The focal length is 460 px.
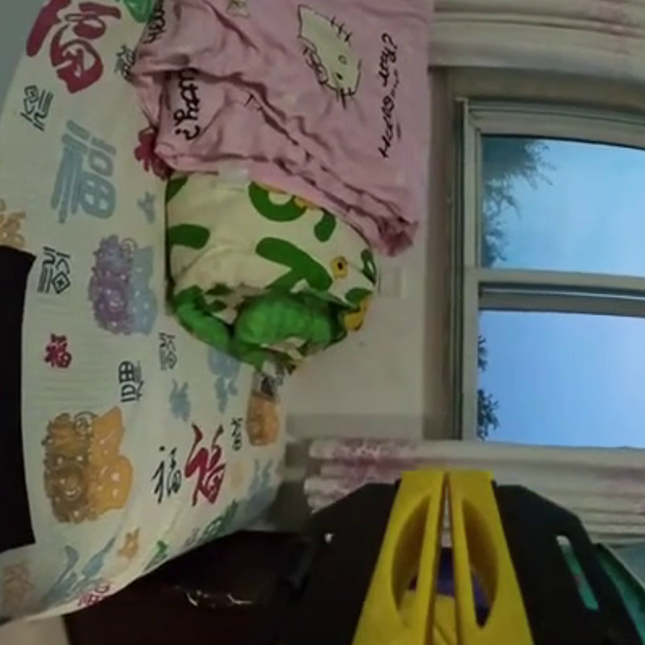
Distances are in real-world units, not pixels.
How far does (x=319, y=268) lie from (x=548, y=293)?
116.0 cm

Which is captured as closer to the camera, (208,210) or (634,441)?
(208,210)

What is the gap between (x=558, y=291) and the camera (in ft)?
5.99

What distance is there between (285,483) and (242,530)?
235 mm

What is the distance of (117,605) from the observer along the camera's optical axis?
1.03m

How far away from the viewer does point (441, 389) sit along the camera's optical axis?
1.73 m

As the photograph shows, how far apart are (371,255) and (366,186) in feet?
0.79

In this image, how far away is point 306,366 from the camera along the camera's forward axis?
1734 mm

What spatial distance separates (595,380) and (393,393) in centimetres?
91.8

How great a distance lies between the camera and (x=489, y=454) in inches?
51.45

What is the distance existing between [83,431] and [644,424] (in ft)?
6.71

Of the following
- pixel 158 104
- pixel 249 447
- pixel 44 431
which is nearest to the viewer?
pixel 44 431

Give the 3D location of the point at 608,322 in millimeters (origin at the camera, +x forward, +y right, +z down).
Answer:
(1753, 1230, -62)

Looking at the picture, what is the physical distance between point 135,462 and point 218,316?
0.46 m

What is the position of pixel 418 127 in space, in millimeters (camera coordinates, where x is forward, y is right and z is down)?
(1386, 263, -619)

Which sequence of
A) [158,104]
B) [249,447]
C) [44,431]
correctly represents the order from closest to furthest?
[44,431], [158,104], [249,447]

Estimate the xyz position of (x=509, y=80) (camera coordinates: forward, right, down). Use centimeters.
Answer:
(187.6, 74.9, -115.0)

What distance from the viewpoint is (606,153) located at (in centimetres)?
189.9

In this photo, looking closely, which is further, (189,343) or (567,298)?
(567,298)

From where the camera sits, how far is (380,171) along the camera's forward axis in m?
1.26

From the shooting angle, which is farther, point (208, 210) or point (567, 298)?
point (567, 298)

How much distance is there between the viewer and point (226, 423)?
50.80 inches

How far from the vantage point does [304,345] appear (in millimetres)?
1587
